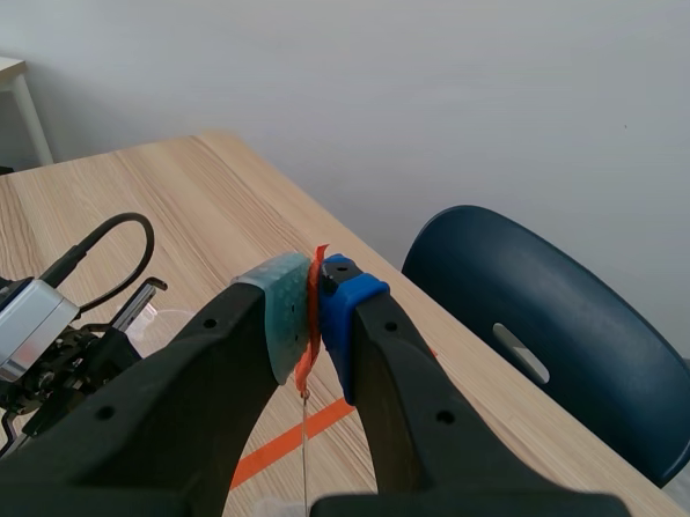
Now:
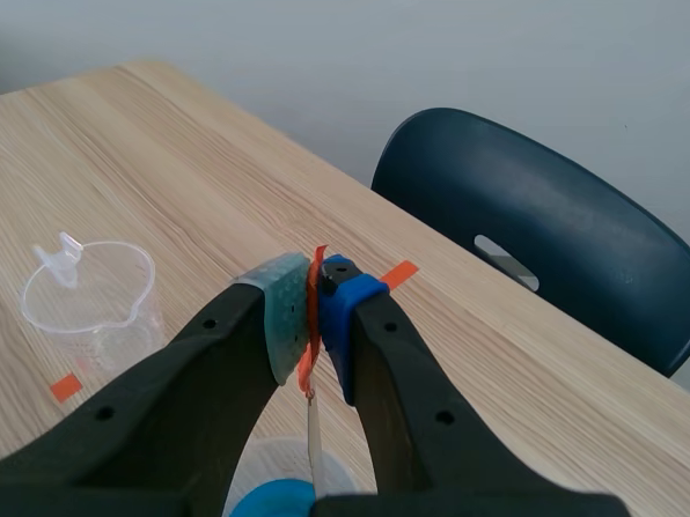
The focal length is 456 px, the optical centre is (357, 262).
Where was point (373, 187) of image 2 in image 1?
[403, 271]
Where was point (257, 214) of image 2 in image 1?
hidden
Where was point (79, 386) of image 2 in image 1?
hidden
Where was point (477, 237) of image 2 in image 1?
[495, 325]
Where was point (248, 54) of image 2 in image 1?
[305, 129]
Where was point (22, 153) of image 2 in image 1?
[106, 210]
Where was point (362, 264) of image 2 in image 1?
hidden
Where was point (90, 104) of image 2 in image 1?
[166, 169]
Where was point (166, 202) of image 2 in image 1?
[221, 268]
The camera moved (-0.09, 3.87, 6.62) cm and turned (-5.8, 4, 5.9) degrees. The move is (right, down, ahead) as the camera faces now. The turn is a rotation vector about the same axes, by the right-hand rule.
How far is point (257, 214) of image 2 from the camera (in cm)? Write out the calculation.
In image 1: hidden, so can't triangulate
Estimated depth ~ 53.5 cm
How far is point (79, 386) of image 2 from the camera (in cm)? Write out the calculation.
In image 1: hidden, so can't triangulate
Estimated depth ~ 37.2 cm
